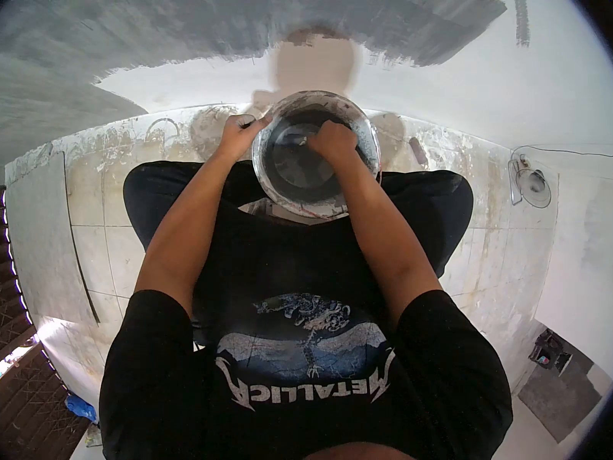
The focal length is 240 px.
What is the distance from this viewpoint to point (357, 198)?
399mm

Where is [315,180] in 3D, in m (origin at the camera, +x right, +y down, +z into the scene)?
(0.028, -0.144, 0.678)

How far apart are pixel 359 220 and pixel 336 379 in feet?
0.849

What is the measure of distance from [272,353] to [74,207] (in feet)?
4.543

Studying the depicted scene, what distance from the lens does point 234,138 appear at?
0.415m

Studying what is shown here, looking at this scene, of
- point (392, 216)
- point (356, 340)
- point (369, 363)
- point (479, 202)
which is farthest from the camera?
point (479, 202)

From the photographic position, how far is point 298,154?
676 millimetres

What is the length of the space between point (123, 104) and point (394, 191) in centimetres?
108.1

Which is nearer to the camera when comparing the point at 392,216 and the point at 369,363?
the point at 369,363

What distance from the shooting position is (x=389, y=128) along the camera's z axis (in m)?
0.946

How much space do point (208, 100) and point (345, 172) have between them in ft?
2.497

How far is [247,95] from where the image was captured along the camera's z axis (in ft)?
2.622

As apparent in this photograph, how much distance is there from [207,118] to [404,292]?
97.0cm

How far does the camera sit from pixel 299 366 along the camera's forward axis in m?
0.241

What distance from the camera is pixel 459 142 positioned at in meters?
0.995

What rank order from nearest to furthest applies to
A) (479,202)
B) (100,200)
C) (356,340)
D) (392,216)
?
(356,340) < (392,216) < (100,200) < (479,202)

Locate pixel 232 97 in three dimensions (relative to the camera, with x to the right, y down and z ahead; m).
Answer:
(-0.291, -0.535, 0.809)

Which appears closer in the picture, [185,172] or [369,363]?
[369,363]

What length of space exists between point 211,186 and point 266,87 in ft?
1.873

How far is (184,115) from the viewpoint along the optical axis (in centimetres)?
84.9

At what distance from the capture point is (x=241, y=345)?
25.3cm

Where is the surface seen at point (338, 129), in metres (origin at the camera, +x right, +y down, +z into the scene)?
(0.069, -0.206, 0.452)
